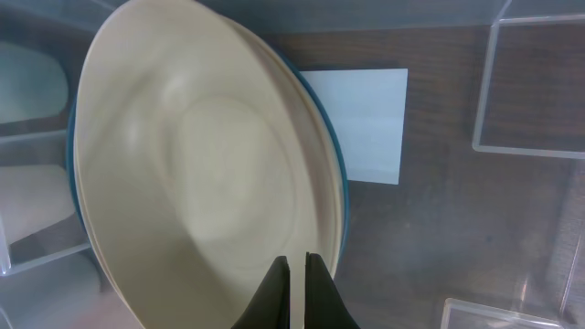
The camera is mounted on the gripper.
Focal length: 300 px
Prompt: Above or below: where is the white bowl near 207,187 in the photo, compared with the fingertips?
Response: Above

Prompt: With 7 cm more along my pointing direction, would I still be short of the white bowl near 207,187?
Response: Yes

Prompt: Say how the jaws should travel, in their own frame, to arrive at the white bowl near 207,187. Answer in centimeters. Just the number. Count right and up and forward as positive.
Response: [-6.0, -3.5, 11.7]

